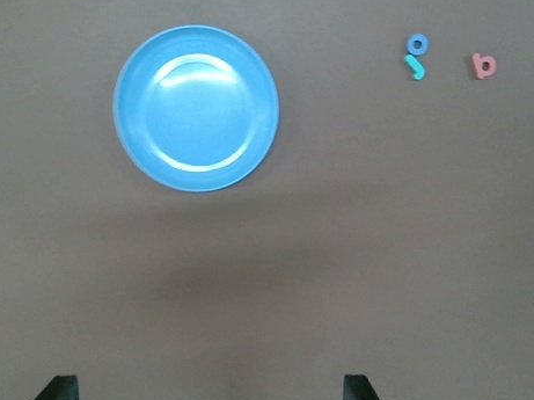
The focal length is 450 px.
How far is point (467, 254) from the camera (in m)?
0.624
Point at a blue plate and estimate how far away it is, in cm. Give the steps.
Pixel: (195, 94)
Edge pixels: (114, 108), (278, 108)
Size in pixels = 278 - 114 = 164 px
True size ≈ 19.9 cm
Distance = focal length * true size / size in pixels = 450 * 19.9 / 164 = 54.6 cm
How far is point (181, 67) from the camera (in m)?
0.548
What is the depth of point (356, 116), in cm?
57.4
